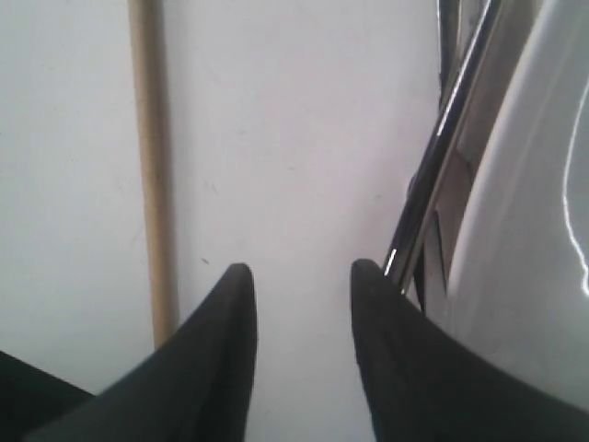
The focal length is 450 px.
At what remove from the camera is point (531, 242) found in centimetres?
15.0

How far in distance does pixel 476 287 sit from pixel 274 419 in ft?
0.34

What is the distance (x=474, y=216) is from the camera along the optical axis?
0.498ft

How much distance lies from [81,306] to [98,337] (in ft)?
0.05

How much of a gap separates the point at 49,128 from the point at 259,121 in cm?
8.5

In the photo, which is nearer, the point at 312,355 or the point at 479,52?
the point at 479,52

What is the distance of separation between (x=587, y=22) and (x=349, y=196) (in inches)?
3.34

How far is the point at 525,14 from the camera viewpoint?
0.426ft

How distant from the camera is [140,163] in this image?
174 mm

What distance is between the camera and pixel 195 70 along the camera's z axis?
159 mm

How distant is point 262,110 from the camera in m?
0.16

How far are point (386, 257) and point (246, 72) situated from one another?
8.2 centimetres

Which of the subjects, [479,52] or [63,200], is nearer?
[479,52]

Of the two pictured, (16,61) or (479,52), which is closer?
(479,52)

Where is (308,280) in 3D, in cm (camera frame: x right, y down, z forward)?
(0.6, 3.0, 17.4)

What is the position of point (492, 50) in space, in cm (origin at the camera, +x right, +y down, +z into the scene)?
(5.9, -4.5, 13.5)

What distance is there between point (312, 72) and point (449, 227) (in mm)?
70

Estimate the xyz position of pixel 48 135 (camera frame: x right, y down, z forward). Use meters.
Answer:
(-0.096, -0.026, 0.179)

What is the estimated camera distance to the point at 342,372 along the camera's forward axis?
18.3cm

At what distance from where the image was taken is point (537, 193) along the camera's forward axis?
144 millimetres

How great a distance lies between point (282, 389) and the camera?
19.2cm
